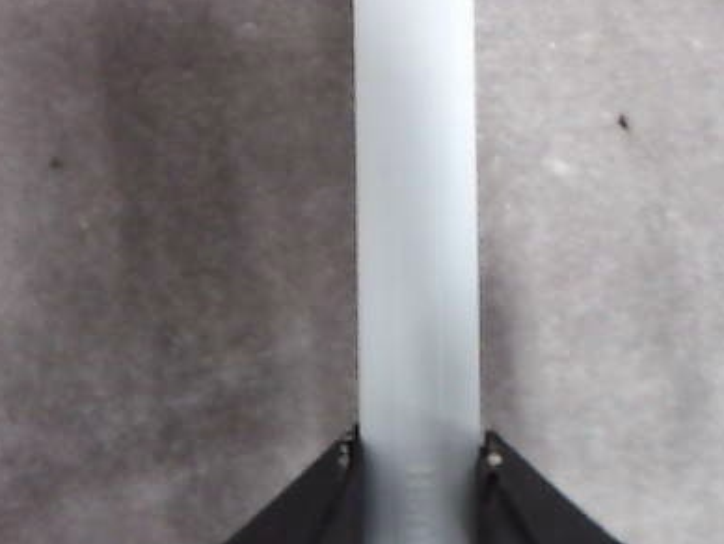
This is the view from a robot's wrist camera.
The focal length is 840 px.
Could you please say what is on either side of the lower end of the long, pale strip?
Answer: The black gripper fingers.
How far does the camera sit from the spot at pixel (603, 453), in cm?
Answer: 17.2
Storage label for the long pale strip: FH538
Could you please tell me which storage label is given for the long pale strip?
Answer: The storage label for the long pale strip is FH538.
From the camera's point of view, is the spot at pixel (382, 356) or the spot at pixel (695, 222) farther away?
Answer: spot at pixel (695, 222)
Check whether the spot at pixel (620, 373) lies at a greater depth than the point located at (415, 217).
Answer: Yes
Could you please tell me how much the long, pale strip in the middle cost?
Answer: I can't tell its price from the photo.
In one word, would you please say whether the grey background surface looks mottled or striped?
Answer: Mottled
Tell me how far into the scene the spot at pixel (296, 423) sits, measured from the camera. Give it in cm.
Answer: 15.9
